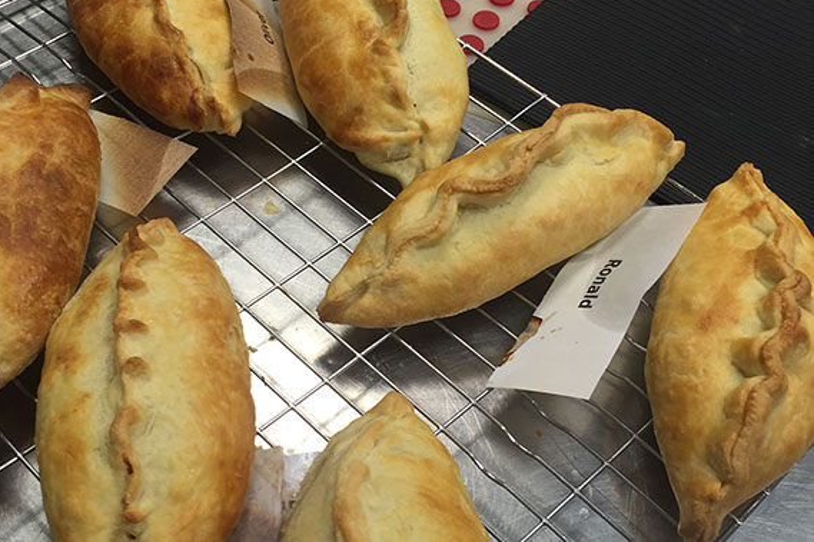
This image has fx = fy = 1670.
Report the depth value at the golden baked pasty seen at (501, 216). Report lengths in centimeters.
83.4 cm, roughly.
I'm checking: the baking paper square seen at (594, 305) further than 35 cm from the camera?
yes
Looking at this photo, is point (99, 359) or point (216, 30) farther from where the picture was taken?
Point (216, 30) is further away.
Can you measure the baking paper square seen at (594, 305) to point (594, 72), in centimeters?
My estimate is 20.0 cm.
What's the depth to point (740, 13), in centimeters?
Looks like 102.0 cm.
